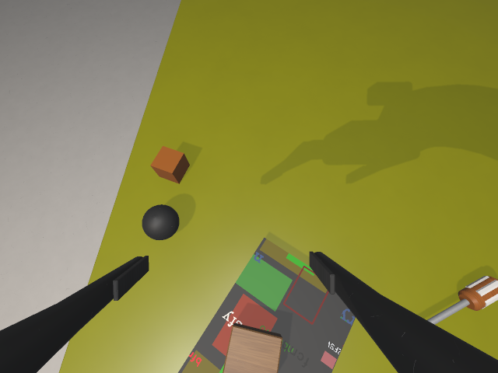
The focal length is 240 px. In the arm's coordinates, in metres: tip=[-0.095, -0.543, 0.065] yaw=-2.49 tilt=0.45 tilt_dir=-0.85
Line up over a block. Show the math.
Block: at (252, 350)
Going straight down, the gripper lands at: (241, 276)
Gap right in the image: about 0.011 m
Gap up in the image: about -0.066 m
Image right, in the arm's axes = (cos(yaw), sin(yaw)) = (cos(-2.49), sin(-2.49)) = (-0.795, -0.606)
Image up, in the arm's axes = (-sin(yaw), cos(yaw)) = (0.606, -0.795)
Move = gap right * image right + gap up * image up = 0.011 * (-0.795, -0.606) + (-0.066) * (0.606, -0.795) = (-0.049, 0.046) m
Goal = tip + move = (-0.095, -0.543) + (-0.049, 0.046) = (-0.144, -0.497) m
Distance to move = sqrt((-0.049)^2 + 0.046^2) = 0.067 m
Lined up to begin with (within 0.02 m)? 0.067 >= 0.02, so no
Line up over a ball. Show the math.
Ball: at (160, 222)
Going straight down, the gripper lands at: (241, 276)
Gap right in the image: about -0.088 m
Gap up in the image: about 0.058 m
Image right, in the arm's axes = (cos(yaw), sin(yaw)) = (cos(-2.49), sin(-2.49)) = (-0.795, -0.606)
Image up, in the arm's axes = (-sin(yaw), cos(yaw)) = (0.606, -0.795)
Move = gap right * image right + gap up * image up = -0.088 * (-0.795, -0.606) + 0.058 * (0.606, -0.795) = (0.105, 0.007) m
Goal = tip + move = (-0.095, -0.543) + (0.105, 0.007) = (0.010, -0.536) m
Distance to move = sqrt(0.105^2 + 0.007^2) = 0.105 m
Lined up to begin with (within 0.02 m)? 0.105 >= 0.02, so no
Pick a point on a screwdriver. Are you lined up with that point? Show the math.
Screwdriver: at (472, 298)
Going straight down, the gripper lands at: (241, 276)
Gap right in the image: about 0.242 m
Gap up in the image: about -0.029 m
Image right, in the arm's axes = (cos(yaw), sin(yaw)) = (cos(-2.49), sin(-2.49)) = (-0.795, -0.606)
Image up, in the arm's axes = (-sin(yaw), cos(yaw)) = (0.606, -0.795)
Move = gap right * image right + gap up * image up = 0.242 * (-0.795, -0.606) + (-0.029) * (0.606, -0.795) = (-0.210, -0.124) m
Goal = tip + move = (-0.095, -0.543) + (-0.210, -0.124) = (-0.305, -0.667) m
Distance to move = sqrt((-0.210)^2 + (-0.124)^2) = 0.244 m
Lined up (within 0.02 m)? 0.244 >= 0.02, so no
